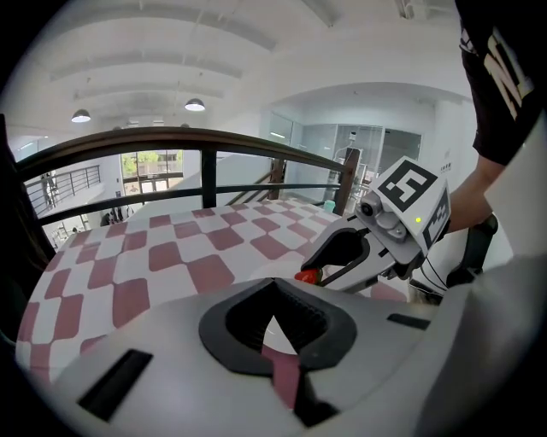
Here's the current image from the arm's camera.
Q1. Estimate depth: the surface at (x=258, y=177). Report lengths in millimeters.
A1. 2327 millimeters or so.

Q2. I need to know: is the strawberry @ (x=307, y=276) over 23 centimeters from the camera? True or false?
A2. false

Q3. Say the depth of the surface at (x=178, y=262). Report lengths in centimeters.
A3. Maybe 20.4 centimeters.

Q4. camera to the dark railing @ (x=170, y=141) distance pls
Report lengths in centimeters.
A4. It's roughly 32.1 centimeters from the lens.

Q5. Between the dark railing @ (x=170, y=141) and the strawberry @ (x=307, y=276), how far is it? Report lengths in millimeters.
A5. Roughly 526 millimeters in a straight line.

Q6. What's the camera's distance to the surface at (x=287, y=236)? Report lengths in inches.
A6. Depth: 13.9 inches.

